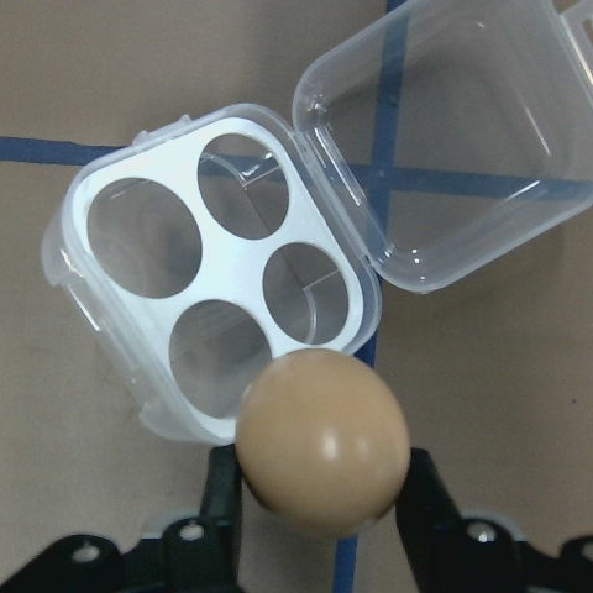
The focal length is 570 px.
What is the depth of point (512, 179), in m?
0.26
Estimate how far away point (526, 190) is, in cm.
26.5
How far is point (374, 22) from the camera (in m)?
0.25
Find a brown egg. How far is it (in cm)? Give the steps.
Position in the image: (321, 440)
Edge pixels: (247, 391), (399, 490)
Apparent size = √((399 − 247)² + (490 − 391)²) = 181 px
Real size ≈ 4.4 cm
Depth = focal length × real size ÷ apparent size = 570 × 4.4 ÷ 181 = 13.9 cm
